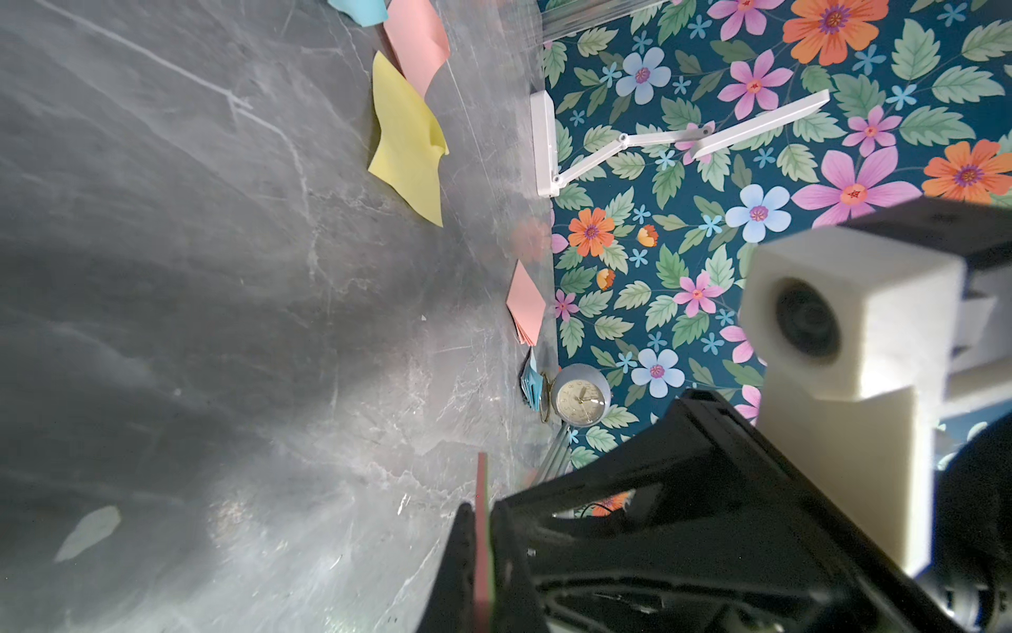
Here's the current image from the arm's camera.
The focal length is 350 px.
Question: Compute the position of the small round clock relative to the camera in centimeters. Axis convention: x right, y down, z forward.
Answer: [13.7, 10.2, 52.4]

